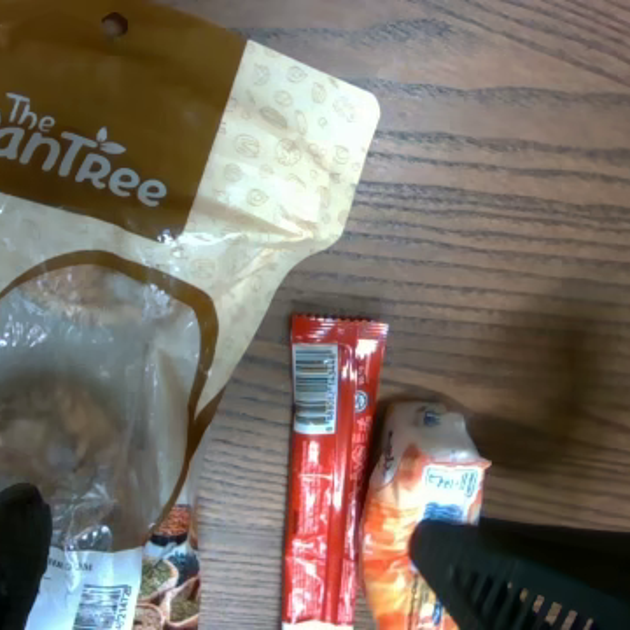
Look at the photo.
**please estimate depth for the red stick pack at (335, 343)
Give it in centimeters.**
19.6

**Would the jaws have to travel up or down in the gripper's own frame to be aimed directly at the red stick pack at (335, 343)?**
down

